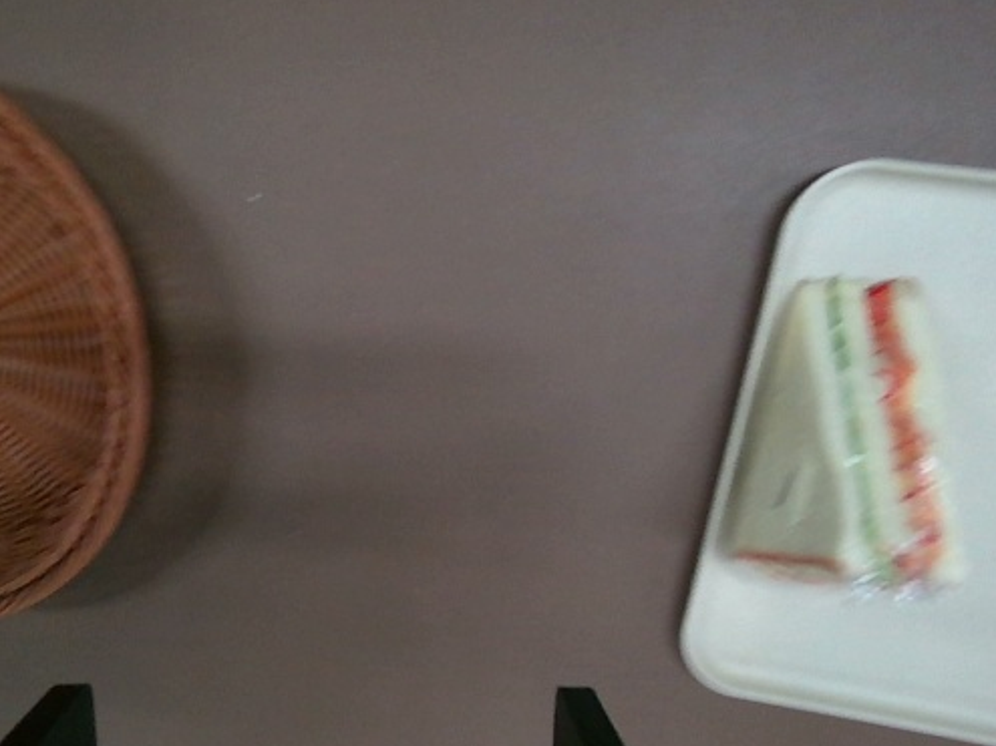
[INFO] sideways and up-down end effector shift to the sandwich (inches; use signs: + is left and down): -7.8, -1.2
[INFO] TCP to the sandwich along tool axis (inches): 6.2
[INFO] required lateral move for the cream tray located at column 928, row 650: right
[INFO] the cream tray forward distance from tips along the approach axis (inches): 8.4
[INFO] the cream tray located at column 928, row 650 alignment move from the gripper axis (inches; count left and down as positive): -11.2, 3.4
